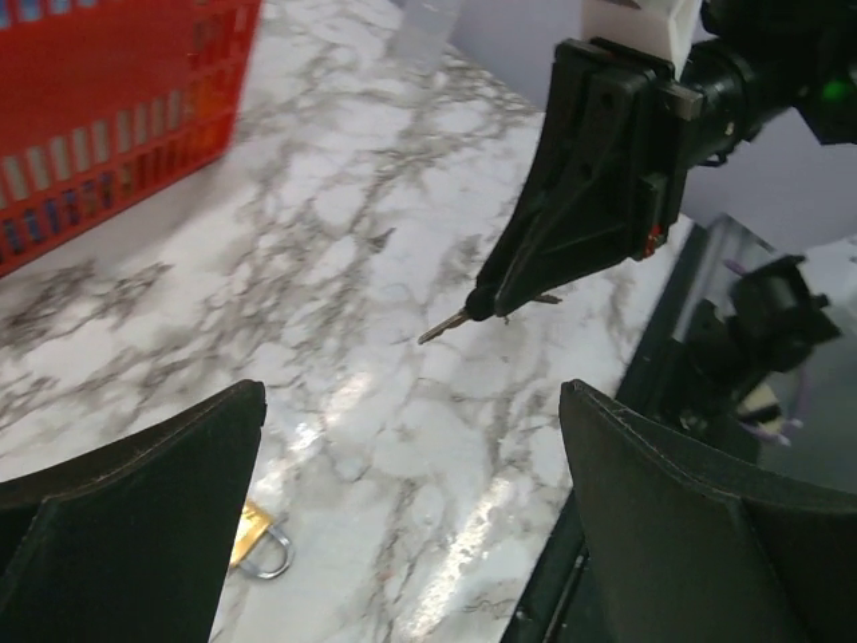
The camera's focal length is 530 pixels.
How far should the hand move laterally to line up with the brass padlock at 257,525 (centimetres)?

10.7 cm left.

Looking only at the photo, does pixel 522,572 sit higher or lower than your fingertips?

Lower.

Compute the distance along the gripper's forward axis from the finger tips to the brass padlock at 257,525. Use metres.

0.038 m.

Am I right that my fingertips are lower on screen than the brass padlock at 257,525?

No.

